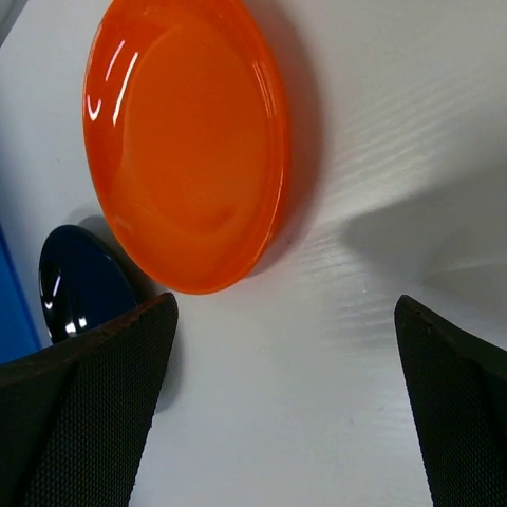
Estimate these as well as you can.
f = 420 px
To reach the orange plate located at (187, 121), the hand has to go left.
The approach depth from the fingertips to the orange plate is about 98 mm.
